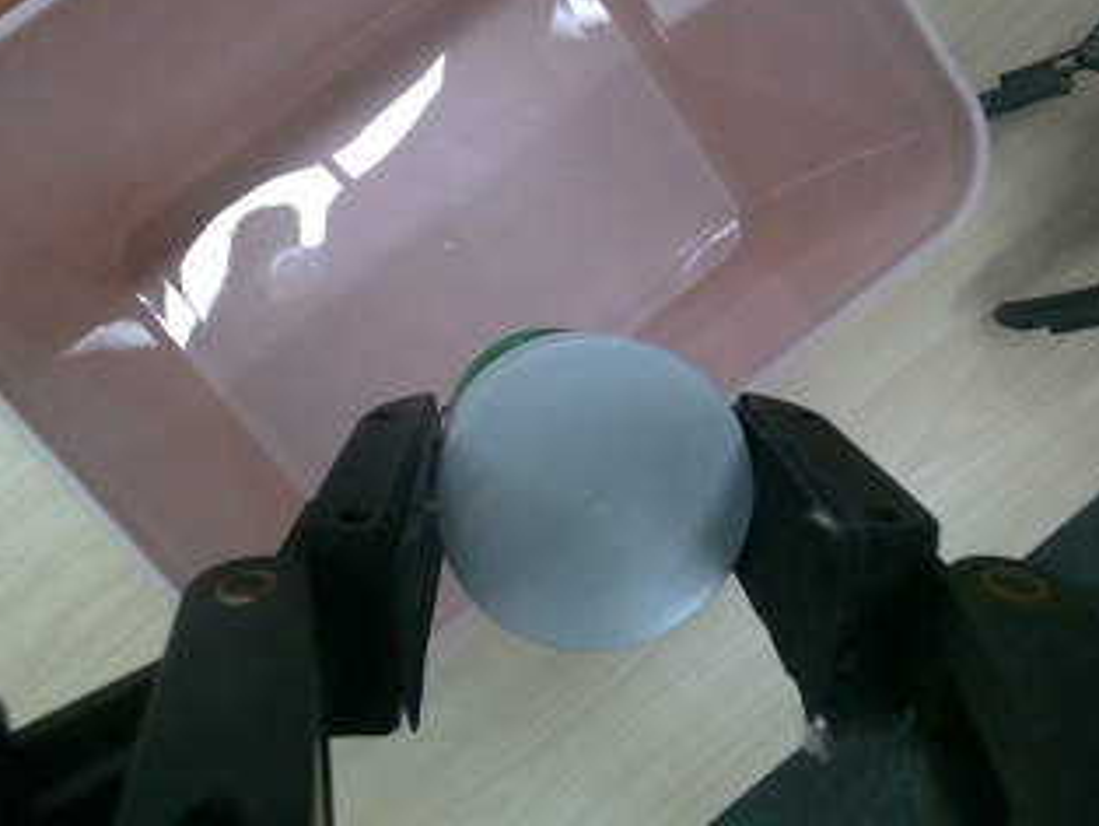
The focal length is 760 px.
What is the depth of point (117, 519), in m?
0.16
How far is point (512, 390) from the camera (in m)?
0.09
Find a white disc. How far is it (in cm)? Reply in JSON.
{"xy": [593, 470], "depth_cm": 8.9}
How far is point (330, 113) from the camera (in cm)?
27.5
